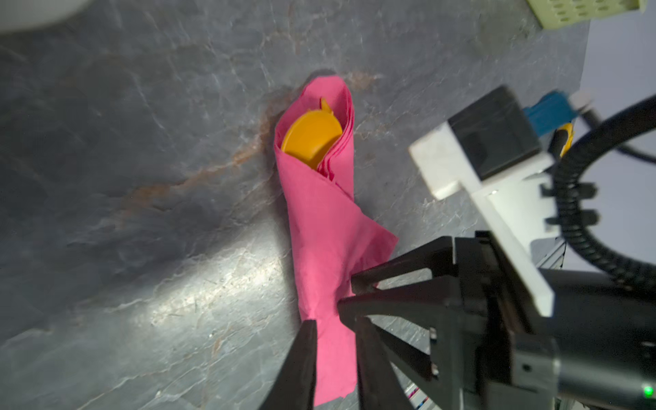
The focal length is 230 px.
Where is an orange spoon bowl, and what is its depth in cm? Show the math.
Location: (312, 138)
Edge pixels: (296, 120), (332, 145)
Size in pixels = √((332 - 296)² + (145 - 120)²) = 44 px
Real size ≈ 2.4 cm
Depth = focal length · real size / size in pixels = 230 · 2.4 / 44 = 12.5 cm
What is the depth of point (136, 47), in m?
0.097
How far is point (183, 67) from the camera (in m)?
0.106
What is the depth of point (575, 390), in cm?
9.7
